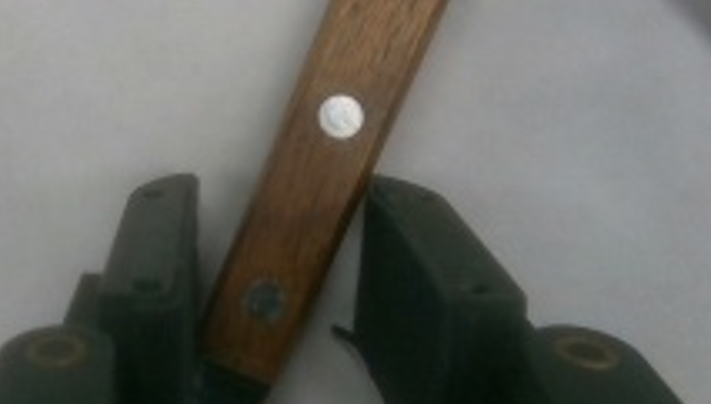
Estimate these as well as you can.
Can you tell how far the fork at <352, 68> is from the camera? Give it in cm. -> 10.0 cm.
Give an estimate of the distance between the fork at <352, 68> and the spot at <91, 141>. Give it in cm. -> 4.1 cm.
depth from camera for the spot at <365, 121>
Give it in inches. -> 4.0 in.
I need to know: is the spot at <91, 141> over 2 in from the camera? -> Yes.
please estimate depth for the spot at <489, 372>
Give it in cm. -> 7.3 cm.
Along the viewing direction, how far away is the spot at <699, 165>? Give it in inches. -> 4.8 in.
